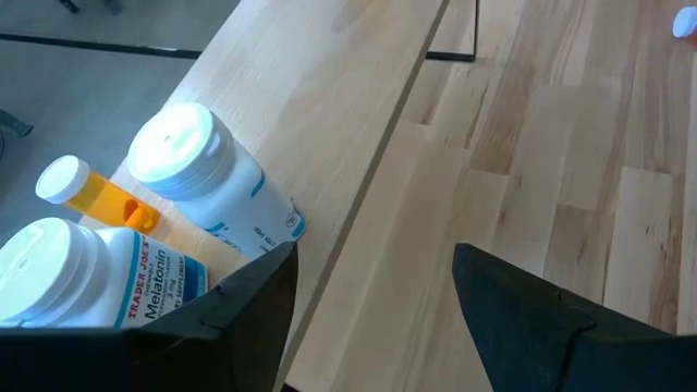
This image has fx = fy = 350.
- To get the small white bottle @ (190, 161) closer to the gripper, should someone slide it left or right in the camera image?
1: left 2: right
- 2: right
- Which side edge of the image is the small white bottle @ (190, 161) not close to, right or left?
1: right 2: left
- 1: right
